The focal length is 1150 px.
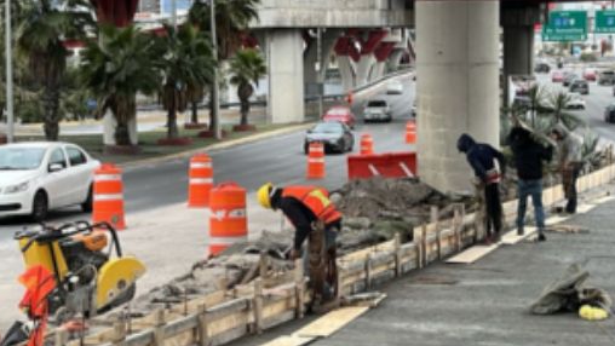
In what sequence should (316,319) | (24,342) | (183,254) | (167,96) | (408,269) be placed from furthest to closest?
1. (167,96)
2. (183,254)
3. (408,269)
4. (316,319)
5. (24,342)

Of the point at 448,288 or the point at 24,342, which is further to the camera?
the point at 448,288

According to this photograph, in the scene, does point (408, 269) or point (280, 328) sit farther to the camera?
point (408, 269)

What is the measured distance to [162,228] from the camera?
2209 centimetres

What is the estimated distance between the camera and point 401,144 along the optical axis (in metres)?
52.0

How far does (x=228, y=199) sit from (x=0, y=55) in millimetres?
54402

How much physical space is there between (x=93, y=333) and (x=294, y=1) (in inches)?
2393

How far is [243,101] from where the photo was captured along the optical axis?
6867cm

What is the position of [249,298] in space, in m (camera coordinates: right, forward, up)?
(-0.52, 10.55, -1.14)

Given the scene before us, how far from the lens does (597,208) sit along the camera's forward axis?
21.5 m

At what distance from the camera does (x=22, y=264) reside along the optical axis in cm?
1753

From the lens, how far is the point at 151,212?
997 inches

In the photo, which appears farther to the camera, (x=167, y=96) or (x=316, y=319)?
(x=167, y=96)

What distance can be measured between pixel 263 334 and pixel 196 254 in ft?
25.2

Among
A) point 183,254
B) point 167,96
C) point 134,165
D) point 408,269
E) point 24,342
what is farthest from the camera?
point 167,96

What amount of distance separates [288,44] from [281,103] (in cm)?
446

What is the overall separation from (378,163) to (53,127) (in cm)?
2210

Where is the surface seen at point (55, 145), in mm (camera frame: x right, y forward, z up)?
(-5304, 24677, 574)

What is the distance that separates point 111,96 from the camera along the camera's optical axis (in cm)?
4791

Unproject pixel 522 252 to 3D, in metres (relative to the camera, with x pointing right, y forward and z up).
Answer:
(2.98, 15.83, -1.10)

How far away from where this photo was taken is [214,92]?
2226 inches

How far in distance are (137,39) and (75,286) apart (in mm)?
39549

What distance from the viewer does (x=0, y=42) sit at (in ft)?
220
